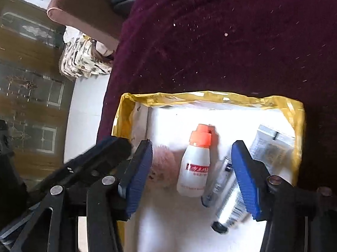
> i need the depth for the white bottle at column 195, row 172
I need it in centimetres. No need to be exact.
~15cm
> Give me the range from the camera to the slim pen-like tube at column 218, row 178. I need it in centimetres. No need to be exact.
~15cm
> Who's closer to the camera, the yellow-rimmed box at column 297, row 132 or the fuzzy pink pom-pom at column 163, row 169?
the yellow-rimmed box
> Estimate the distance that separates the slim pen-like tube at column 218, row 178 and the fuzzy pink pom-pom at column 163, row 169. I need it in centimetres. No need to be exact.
~6cm
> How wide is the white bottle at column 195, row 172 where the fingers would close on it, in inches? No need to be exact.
~1in
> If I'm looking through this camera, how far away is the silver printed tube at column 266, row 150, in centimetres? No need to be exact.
~14cm
